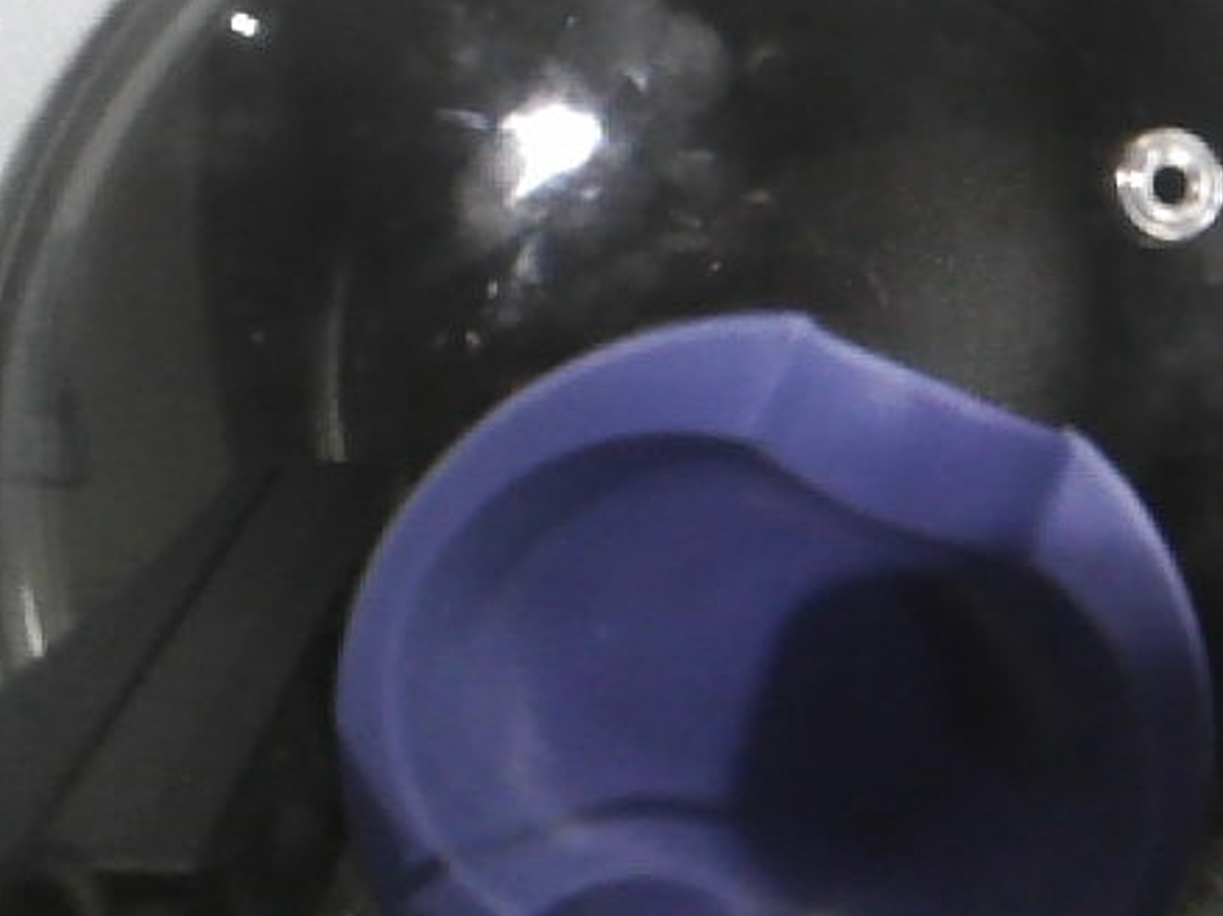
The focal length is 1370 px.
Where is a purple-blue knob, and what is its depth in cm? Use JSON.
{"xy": [780, 657], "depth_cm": 8.7}
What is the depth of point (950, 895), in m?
0.086
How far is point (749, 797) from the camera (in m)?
0.087
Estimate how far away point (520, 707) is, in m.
0.086
